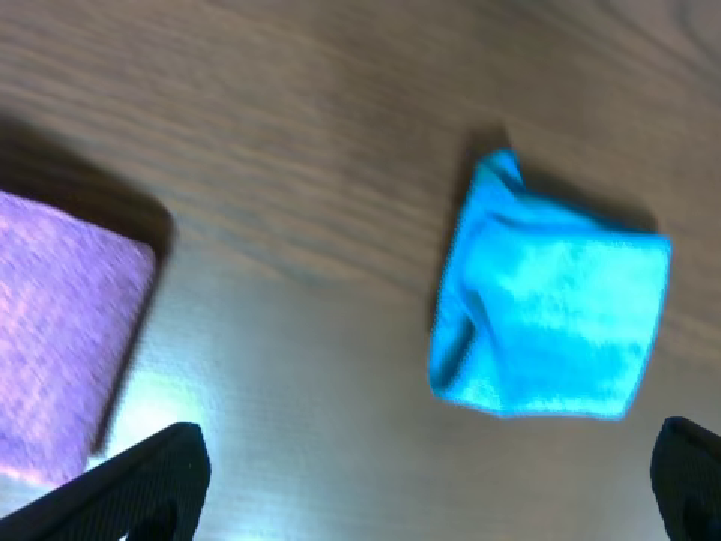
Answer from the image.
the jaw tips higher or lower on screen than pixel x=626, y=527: higher
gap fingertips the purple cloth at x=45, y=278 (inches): 9
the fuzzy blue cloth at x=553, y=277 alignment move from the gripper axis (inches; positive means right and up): [3, -2]
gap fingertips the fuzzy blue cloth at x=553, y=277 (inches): 8
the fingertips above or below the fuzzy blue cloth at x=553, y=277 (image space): below
